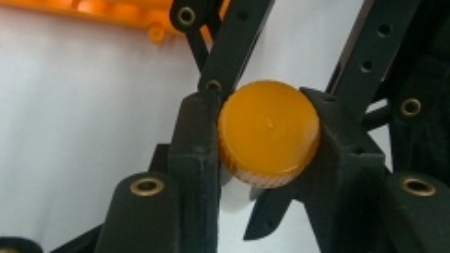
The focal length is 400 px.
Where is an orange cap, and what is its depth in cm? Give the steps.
Pixel: (268, 119)
Edges: (268, 82), (268, 187)
Apparent span = 187 - 82 = 105 px
Actual span ≈ 2.4 cm
Distance from the camera = focal length * actual span / apparent span = 400 * 2.4 / 105 = 9.1 cm
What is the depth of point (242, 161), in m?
0.087
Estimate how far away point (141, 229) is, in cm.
6.2
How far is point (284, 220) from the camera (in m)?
0.245
